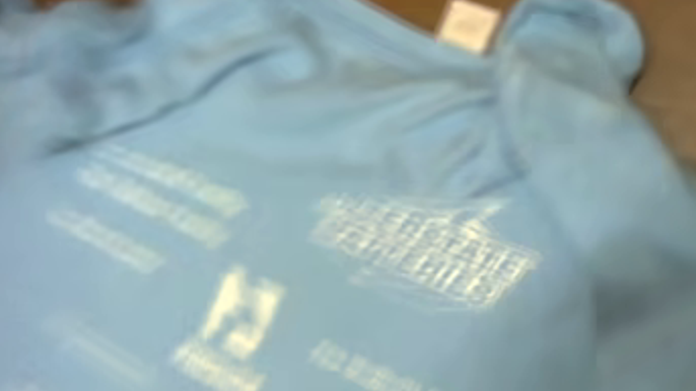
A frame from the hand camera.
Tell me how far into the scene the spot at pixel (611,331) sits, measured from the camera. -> 11.7 inches
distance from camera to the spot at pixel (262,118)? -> 15.4 inches
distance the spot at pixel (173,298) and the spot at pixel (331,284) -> 4.1 inches
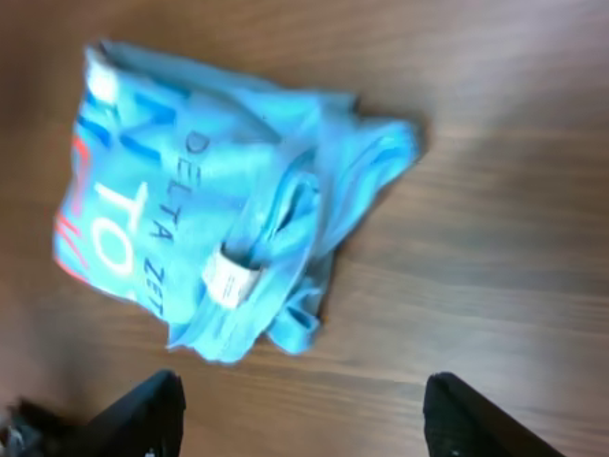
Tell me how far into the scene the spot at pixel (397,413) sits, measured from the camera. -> 12.1 inches
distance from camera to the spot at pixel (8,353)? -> 22.1 inches
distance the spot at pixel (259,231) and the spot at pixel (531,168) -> 5.6 inches
